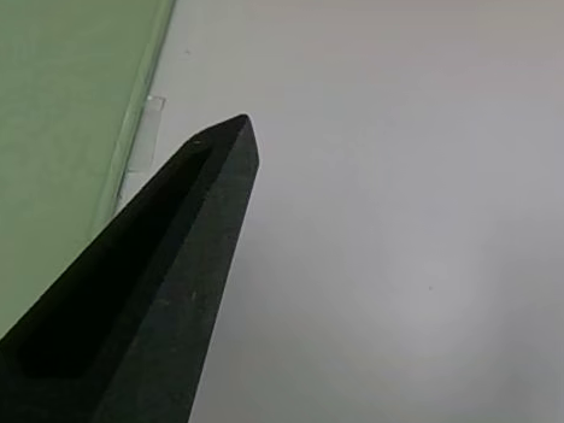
<question>what depth is the spot at pixel (18,312) at
(Unit: centimetres) Answer in a sentence.</question>
<answer>The spot at pixel (18,312) sits about 25.8 cm away.</answer>
<question>In this picture, how far from the camera is the spot at pixel (303,70) in centimetres? Tell me briefly.</question>
<answer>Maybe 29.7 cm.</answer>
<question>Which sits further from the lens, the spot at pixel (471,115) or the spot at pixel (505,299)? Answer in a sentence.</question>
<answer>The farther one is the spot at pixel (471,115).</answer>
<question>Would you say the spot at pixel (174,233) or the spot at pixel (227,422) is farther from the camera? Answer in a sentence.</question>
<answer>The spot at pixel (227,422) is more distant.</answer>
<question>How long would a straight line from the spot at pixel (174,233) to the spot at pixel (303,70) be in centimetres? Tell me briefly.</question>
<answer>Straight line: 20.1 cm.</answer>
<question>Can you tell how far the spot at pixel (448,372) is from the camera in centimetres? Answer in a sentence.</question>
<answer>It's 23.0 cm away.</answer>
